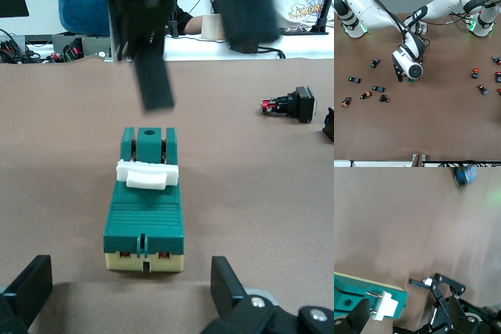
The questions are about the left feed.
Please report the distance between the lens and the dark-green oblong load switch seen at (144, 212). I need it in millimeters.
Depth: 155 millimeters.

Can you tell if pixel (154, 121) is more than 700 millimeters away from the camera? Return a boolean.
false

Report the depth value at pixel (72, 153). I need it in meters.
Pixel (72, 153) sits about 0.273 meters away.

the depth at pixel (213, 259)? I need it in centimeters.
14.5 centimeters from the camera.

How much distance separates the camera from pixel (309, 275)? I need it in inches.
6.2 inches from the camera.

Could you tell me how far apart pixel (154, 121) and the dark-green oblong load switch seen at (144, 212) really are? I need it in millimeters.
Looks like 213 millimeters.

